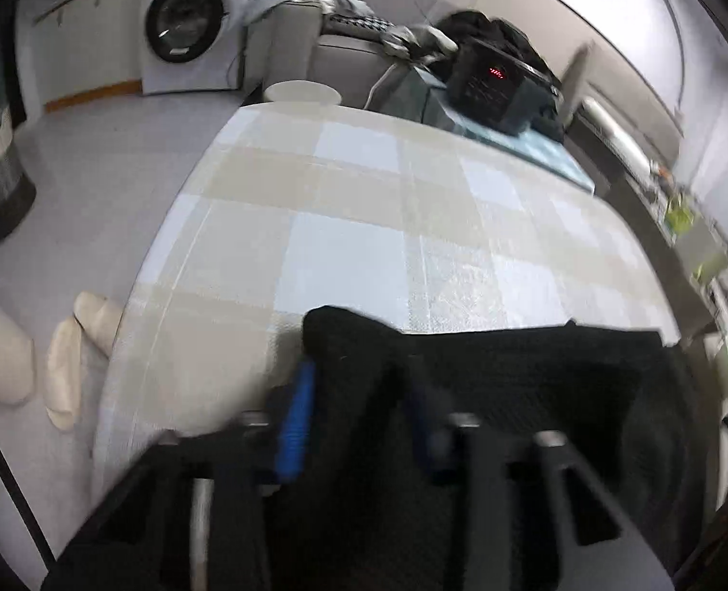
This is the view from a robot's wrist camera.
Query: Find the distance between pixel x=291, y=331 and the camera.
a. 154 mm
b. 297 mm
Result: a.
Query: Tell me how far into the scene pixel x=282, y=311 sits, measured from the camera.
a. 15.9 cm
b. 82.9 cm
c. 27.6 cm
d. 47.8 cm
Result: a.
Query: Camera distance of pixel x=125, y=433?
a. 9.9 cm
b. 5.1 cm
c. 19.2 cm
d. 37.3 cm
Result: a.
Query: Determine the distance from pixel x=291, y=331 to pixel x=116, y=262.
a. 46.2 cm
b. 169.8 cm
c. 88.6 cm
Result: c.
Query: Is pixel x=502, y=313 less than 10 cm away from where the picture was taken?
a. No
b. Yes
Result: a.
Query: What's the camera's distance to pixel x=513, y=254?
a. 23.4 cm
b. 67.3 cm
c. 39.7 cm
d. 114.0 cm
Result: a.
